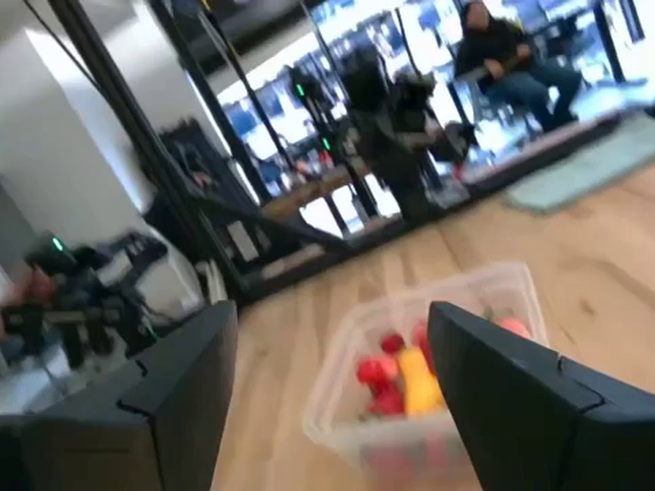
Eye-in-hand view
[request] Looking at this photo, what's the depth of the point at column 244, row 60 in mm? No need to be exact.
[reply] 3594 mm
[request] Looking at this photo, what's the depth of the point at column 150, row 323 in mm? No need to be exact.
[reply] 834 mm
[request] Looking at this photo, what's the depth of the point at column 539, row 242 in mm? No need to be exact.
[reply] 524 mm
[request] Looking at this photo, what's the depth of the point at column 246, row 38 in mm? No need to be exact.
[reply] 3555 mm
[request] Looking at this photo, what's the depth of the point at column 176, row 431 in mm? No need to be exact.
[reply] 63 mm
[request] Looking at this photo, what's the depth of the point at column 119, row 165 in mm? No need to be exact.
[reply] 3540 mm
